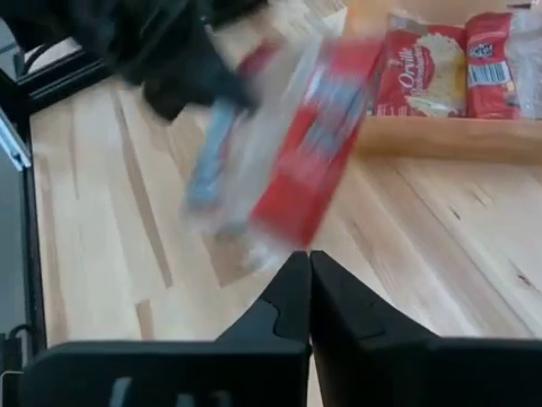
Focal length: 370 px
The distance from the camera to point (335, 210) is 0.375 m.
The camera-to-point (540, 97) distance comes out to 0.318 m.
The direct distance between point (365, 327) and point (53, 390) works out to 0.047 m.
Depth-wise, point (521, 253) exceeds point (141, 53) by 0.075 m.
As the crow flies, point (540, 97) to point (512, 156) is 0.058 m.
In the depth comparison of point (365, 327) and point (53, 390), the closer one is point (53, 390).
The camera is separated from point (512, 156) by 0.352 m.
